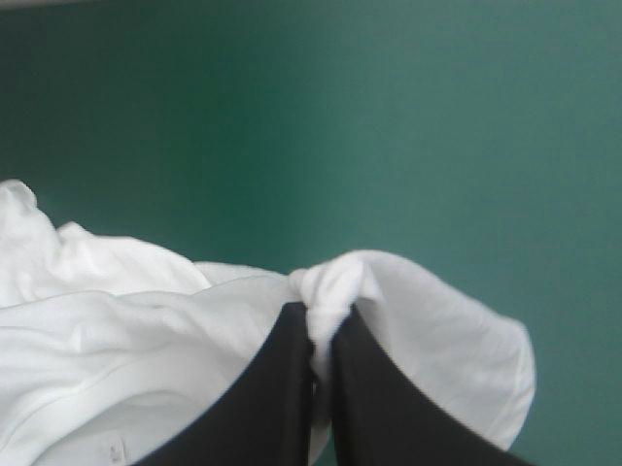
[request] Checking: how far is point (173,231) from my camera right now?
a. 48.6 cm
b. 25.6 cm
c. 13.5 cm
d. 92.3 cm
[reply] a.
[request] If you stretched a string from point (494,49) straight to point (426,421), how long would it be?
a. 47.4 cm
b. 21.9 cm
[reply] a.
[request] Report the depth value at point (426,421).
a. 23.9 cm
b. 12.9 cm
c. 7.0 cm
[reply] c.
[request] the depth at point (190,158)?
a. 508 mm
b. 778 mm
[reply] a.
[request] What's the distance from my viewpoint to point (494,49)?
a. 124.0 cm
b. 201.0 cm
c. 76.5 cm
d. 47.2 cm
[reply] d.
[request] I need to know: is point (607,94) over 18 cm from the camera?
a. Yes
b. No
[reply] a.
